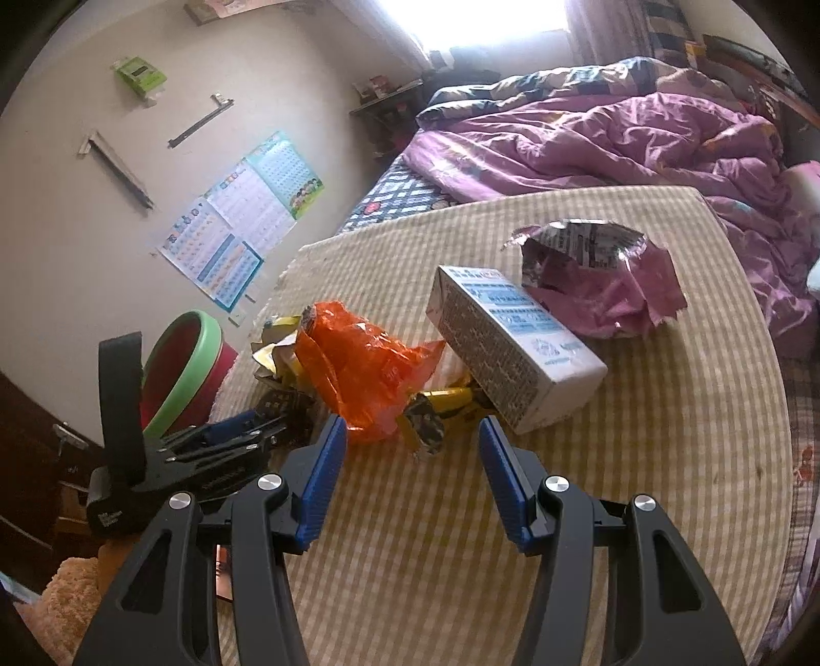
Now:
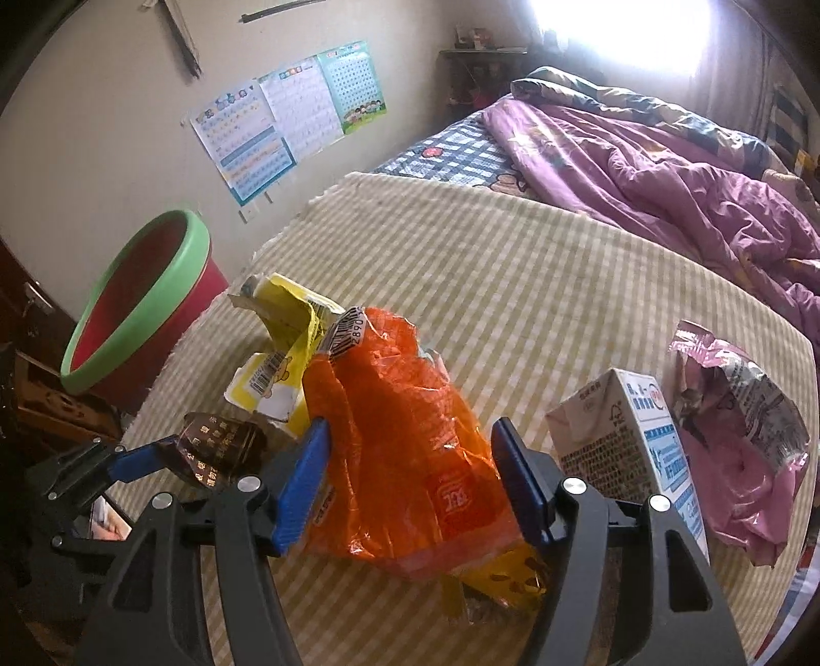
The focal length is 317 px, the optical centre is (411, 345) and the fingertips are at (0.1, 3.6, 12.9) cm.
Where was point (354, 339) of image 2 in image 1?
[313, 319]
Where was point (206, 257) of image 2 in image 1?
[220, 340]
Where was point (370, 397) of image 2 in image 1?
[331, 342]
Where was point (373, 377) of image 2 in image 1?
[327, 331]
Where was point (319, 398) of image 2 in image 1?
[305, 355]
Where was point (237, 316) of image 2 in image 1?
[254, 361]
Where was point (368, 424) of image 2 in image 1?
[335, 357]
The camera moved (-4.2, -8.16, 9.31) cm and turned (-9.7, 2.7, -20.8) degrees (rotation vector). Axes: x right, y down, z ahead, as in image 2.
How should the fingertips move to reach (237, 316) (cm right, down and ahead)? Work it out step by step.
In image 1: (254, 361)
Lens distortion: noticeable, but triangulation still works here
With the camera's turn undone = (254, 361) rotated by (9.7, -2.7, 20.8) degrees = (246, 246)
Disparity in y = 246 − 316 = -70 px
Pixels from centre = 246 − 345 = -99 px
Depth = (focal length × move down − pixels from centre × move ahead) ÷ disparity = (317 × (-8.16) − (-99) × 9.31) ÷ (-70) = (-2586.72 − (-921.69)) ÷ (-70) = -1665.03 ÷ (-70) = 23.8 cm
Right of the camera ≈ -14.7 cm
Down from the camera ≈ -2.5 cm
From the fingertips = (right, down, depth) − fingertips = (-14.7, -2.5, 23.8) − (0.1, 3.6, 12.9) = (-14.8, -6.1, 10.9) cm
Would closing now pinch that exact spot? no
